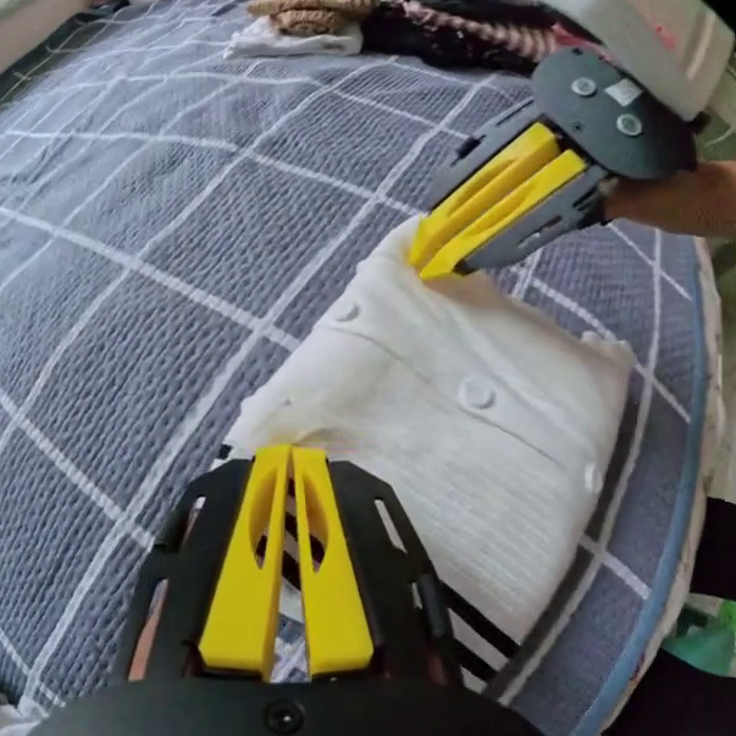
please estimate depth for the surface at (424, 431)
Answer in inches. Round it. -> Approximately 7 inches
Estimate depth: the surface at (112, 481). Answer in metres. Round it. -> Approximately 0.18 metres
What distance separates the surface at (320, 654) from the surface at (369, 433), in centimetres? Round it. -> Approximately 13 centimetres
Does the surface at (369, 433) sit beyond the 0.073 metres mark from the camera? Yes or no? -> Yes
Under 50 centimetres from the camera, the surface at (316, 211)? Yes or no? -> Yes
